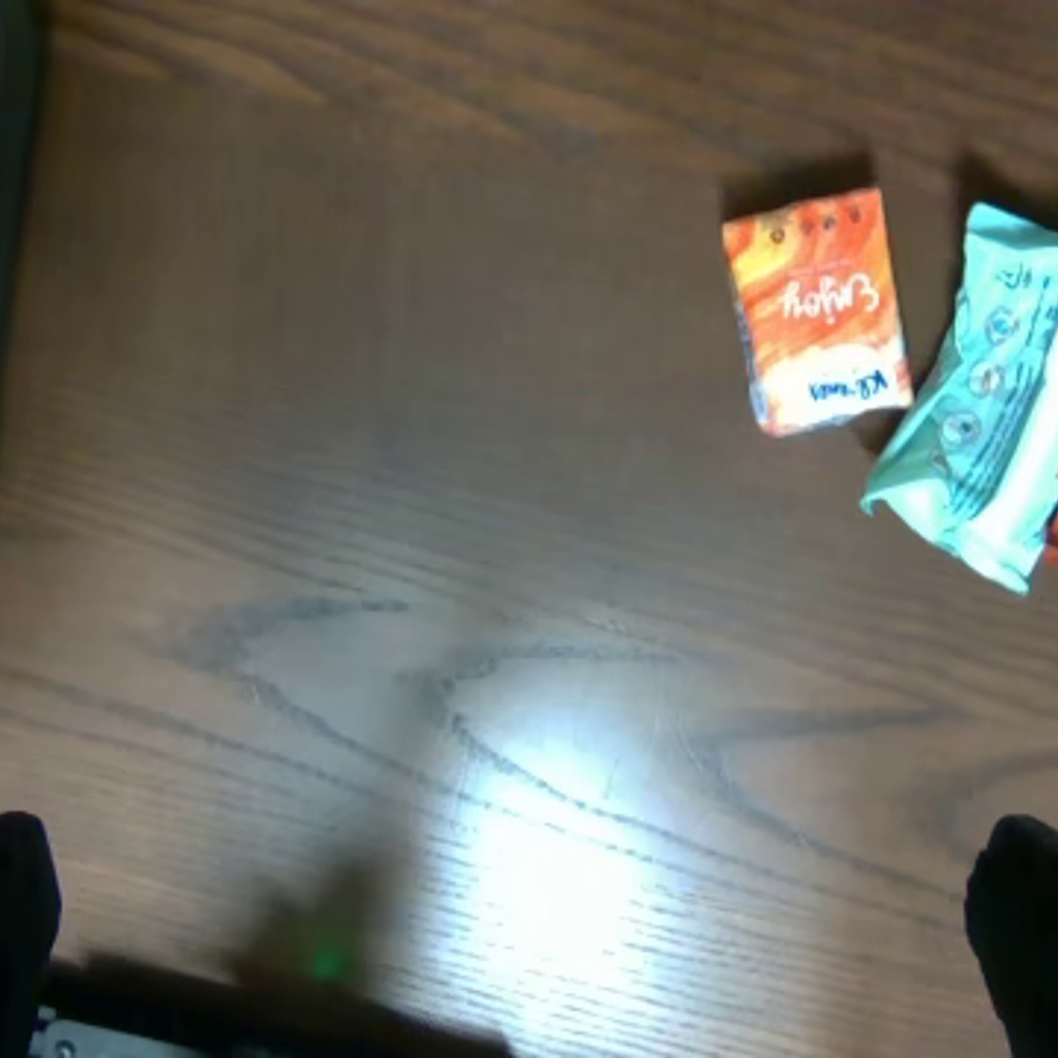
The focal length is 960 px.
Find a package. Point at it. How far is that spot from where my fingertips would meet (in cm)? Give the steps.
Where the fingertips would meet: pixel (499, 867), depth ≈ 9.5 cm
Package: pixel (806, 251), depth ≈ 31.5 cm
Ahead = object depth - fingertip depth = 31.5 - 9.5 = 22.0 cm
Right of the fingertips ≈ 9.9 cm
Down from the fingertips ≈ -12.6 cm
Straight-line distance = √(ahead² + right² + down²) = √(22.0² + 9.9² + (-12.6)²) = 27.2 cm
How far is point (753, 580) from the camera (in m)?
0.37
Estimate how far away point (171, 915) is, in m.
0.42
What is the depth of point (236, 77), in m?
0.35
